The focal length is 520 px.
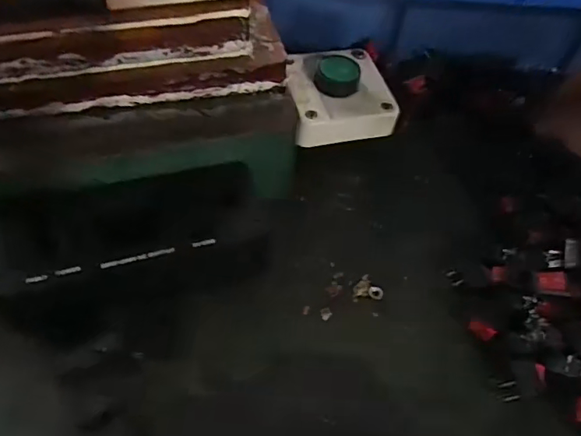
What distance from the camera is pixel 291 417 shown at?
0.27 m

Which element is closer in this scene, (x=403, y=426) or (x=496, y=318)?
(x=403, y=426)

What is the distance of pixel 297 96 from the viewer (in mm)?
328

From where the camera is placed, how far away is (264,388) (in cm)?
28.0

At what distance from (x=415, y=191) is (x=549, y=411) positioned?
15.7 centimetres

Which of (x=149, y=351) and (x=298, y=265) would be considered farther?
(x=298, y=265)

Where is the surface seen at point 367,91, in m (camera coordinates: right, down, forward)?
(0.050, -0.082, 0.337)

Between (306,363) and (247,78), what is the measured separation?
0.17 metres

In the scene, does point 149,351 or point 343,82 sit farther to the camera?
point 343,82

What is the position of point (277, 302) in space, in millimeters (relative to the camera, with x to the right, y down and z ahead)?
(-8, 50, 307)

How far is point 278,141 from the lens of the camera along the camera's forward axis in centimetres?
31.4

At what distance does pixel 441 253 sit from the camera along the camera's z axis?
329 mm

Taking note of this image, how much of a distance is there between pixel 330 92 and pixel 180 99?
9.6 cm

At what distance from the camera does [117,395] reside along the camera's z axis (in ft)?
0.87

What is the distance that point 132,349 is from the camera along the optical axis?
277 mm

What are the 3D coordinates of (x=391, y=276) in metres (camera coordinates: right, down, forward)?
(0.062, 0.036, 0.321)

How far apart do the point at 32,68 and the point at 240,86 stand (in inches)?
4.42

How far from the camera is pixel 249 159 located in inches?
12.12

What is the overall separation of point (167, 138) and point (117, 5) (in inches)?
2.90

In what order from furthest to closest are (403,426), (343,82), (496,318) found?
(343,82) → (496,318) → (403,426)

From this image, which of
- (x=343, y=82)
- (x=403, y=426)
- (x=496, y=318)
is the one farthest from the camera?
(x=343, y=82)

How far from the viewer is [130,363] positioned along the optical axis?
27.3 centimetres

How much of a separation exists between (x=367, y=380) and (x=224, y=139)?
0.16 m
